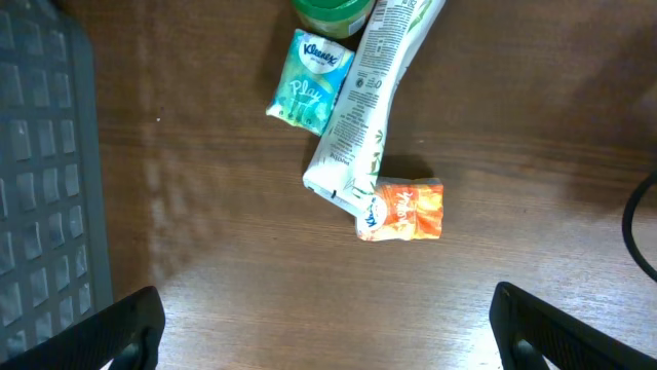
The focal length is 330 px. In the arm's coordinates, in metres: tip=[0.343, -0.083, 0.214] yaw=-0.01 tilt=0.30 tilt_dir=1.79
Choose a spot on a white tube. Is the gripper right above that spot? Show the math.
White tube: pixel (341, 174)
Going straight down, the gripper lands at: (344, 190)
Offset right in the image ≈ -0.002 m
Offset up in the image ≈ 0.014 m
Image right, in the arm's axes = (cos(yaw), sin(yaw)) = (cos(-0.01), sin(-0.01)) = (1.000, -0.010)
Image up, in the arm's axes = (-sin(yaw), cos(yaw)) = (0.010, 1.000)
Move = offset right · image right + offset up · image up = -0.002 · (1.000, -0.010) + 0.014 · (0.010, 1.000) = (-0.002, 0.014) m
New position = tip + move = (0.343, -0.083) + (-0.002, 0.014) = (0.341, -0.069) m
Distance to move = √((-0.002)² + 0.014²) = 0.014 m
Lined up (within 0.02 m)? 0.014 < 0.02, so yes
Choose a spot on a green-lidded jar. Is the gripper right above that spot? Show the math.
Green-lidded jar: pixel (334, 16)
Going straight down, the gripper lands at: (344, 190)
Offset right in the image ≈ -0.008 m
Offset up in the image ≈ 0.125 m
Image right, in the arm's axes = (cos(yaw), sin(yaw)) = (cos(-0.01), sin(-0.01)) = (1.000, -0.010)
Image up, in the arm's axes = (-sin(yaw), cos(yaw)) = (0.010, 1.000)
Move = offset right · image right + offset up · image up = -0.008 · (1.000, -0.010) + 0.125 · (0.010, 1.000) = (-0.007, 0.125) m
New position = tip + move = (0.343, -0.083) + (-0.007, 0.125) = (0.336, 0.042) m
Distance to move = √((-0.007)² + 0.125²) = 0.125 m
Lined up (within 0.02 m)? 0.125 ≥ 0.02, so no
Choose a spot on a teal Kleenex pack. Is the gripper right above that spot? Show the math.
Teal Kleenex pack: pixel (318, 62)
Going straight down, the gripper lands at: (344, 190)
Offset right in the image ≈ -0.022 m
Offset up in the image ≈ 0.104 m
Image right, in the arm's axes = (cos(yaw), sin(yaw)) = (cos(-0.01), sin(-0.01)) = (1.000, -0.010)
Image up, in the arm's axes = (-sin(yaw), cos(yaw)) = (0.010, 1.000)
Move = offset right · image right + offset up · image up = -0.022 · (1.000, -0.010) + 0.104 · (0.010, 1.000) = (-0.021, 0.104) m
New position = tip + move = (0.343, -0.083) + (-0.021, 0.104) = (0.322, 0.021) m
Distance to move = √((-0.021)² + 0.104²) = 0.106 m
Lined up (within 0.02 m)? 0.106 ≥ 0.02, so no
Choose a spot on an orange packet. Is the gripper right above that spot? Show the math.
Orange packet: pixel (402, 216)
Going straight down, the gripper lands at: (344, 190)
Offset right in the image ≈ 0.052 m
Offset up in the image ≈ -0.023 m
Image right, in the arm's axes = (cos(yaw), sin(yaw)) = (cos(-0.01), sin(-0.01)) = (1.000, -0.010)
Image up, in the arm's axes = (-sin(yaw), cos(yaw)) = (0.010, 1.000)
Move = offset right · image right + offset up · image up = 0.052 · (1.000, -0.010) + (-0.023) · (0.010, 1.000) = (0.052, -0.024) m
New position = tip + move = (0.343, -0.083) + (0.052, -0.024) = (0.395, -0.107) m
Distance to move = √(0.052² + (-0.024)²) = 0.057 m
Lined up (within 0.02 m)? 0.057 ≥ 0.02, so no
